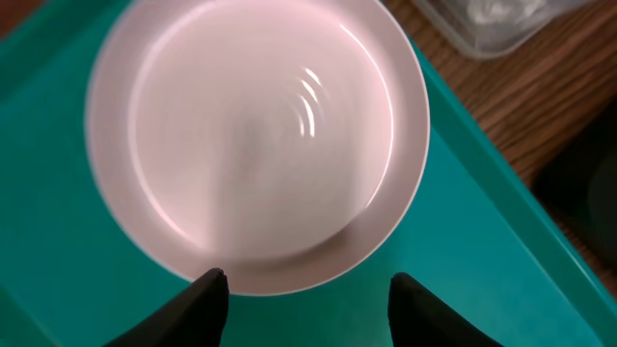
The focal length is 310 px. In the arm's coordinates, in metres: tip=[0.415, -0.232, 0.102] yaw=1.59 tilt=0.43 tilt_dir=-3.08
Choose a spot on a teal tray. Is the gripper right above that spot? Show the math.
Teal tray: at (478, 242)
Where the gripper would land: (310, 227)
Error right in the image ≈ 0.104 m
Error up in the image ≈ -0.011 m
Image right, in the arm's axes = (cos(yaw), sin(yaw)) = (cos(1.59), sin(1.59)) = (-0.019, 1.000)
Image up, in the arm's axes = (-sin(yaw), cos(yaw)) = (-1.000, -0.019)
Move = error right × image right + error up × image up = 0.104 × (-0.019, 1.000) + (-0.011) × (-1.000, -0.019) = (0.009, 0.104) m
Target = tip + move = (0.415, -0.232) + (0.009, 0.104) = (0.424, -0.128) m
Distance to move = √(0.009² + 0.104²) = 0.104 m
Lined up (within 0.02 m)? 0.104 ≥ 0.02, so no
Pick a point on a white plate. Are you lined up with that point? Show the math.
White plate: at (257, 104)
Where the gripper would land: (310, 227)
Error right in the image ≈ -0.032 m
Error up in the image ≈ 0.071 m
Image right, in the arm's axes = (cos(yaw), sin(yaw)) = (cos(1.59), sin(1.59)) = (-0.019, 1.000)
Image up, in the arm's axes = (-sin(yaw), cos(yaw)) = (-1.000, -0.019)
Move = error right × image right + error up × image up = -0.032 × (-0.019, 1.000) + 0.071 × (-1.000, -0.019) = (-0.070, -0.033) m
Target = tip + move = (0.415, -0.232) + (-0.070, -0.033) = (0.345, -0.265) m
Distance to move = √((-0.070)² + (-0.033)²) = 0.077 m
Lined up (within 0.02 m)? 0.077 ≥ 0.02, so no
